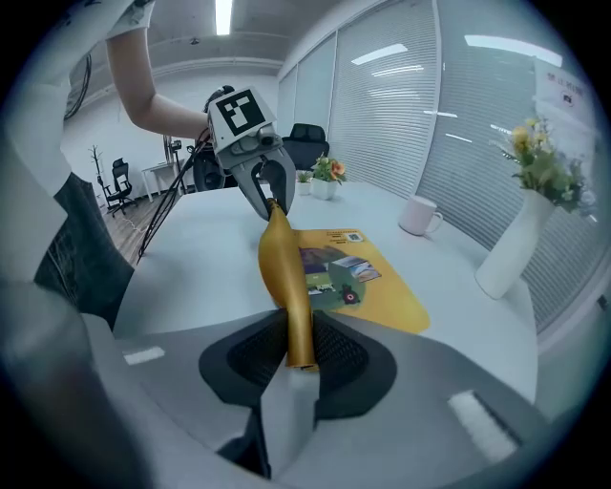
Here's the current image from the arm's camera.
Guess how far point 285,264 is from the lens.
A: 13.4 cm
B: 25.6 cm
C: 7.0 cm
A: 13.4 cm
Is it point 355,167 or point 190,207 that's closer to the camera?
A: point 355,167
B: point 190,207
B: point 190,207
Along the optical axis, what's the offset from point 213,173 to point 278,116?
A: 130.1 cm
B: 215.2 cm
A: 130.1 cm
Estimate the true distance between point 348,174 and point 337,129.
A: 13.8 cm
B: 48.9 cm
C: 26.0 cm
B: 48.9 cm
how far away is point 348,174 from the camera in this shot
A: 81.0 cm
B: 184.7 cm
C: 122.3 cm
C: 122.3 cm
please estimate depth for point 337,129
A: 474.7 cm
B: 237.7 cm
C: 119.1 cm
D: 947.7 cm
C: 119.1 cm
